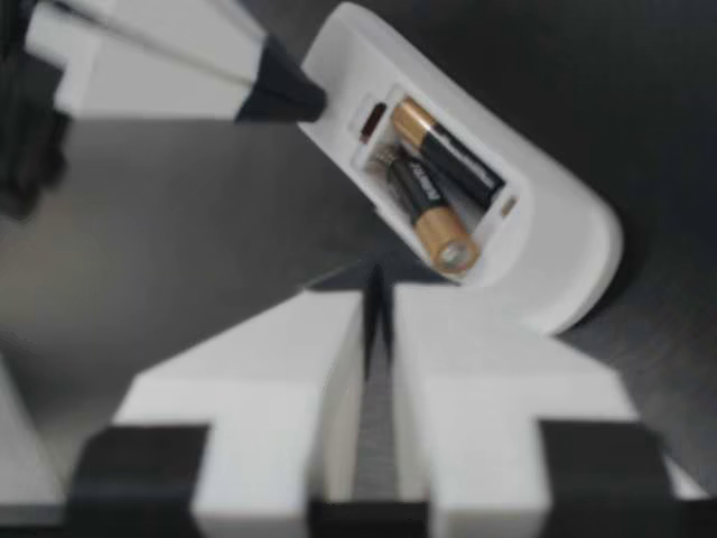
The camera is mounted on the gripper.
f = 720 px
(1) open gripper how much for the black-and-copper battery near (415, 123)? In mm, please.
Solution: 10 mm.
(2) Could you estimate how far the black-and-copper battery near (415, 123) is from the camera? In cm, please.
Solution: 22.8 cm.
